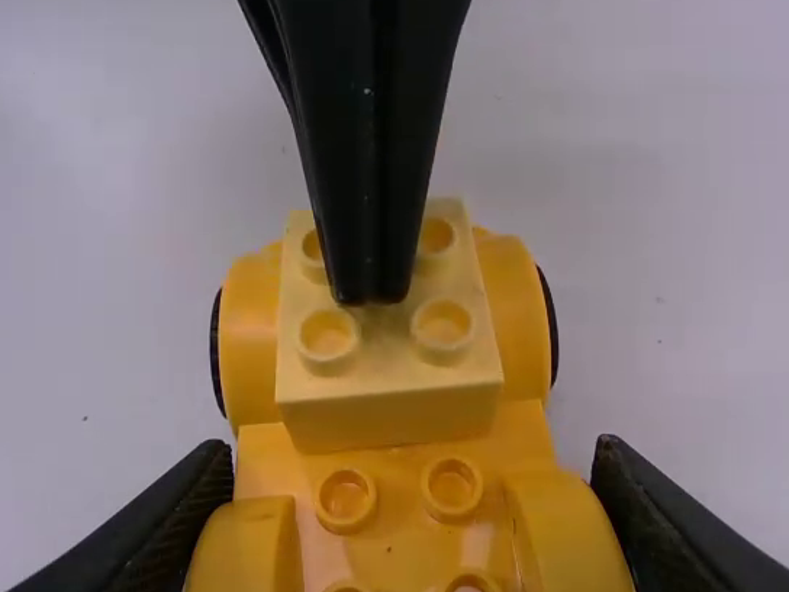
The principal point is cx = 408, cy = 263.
Assuming camera axes x right, y down, z forward, what's the position vector of the black wheel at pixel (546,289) with respect to the gripper fingertips, in centimeters? (2.4, -3.0, 0.7)
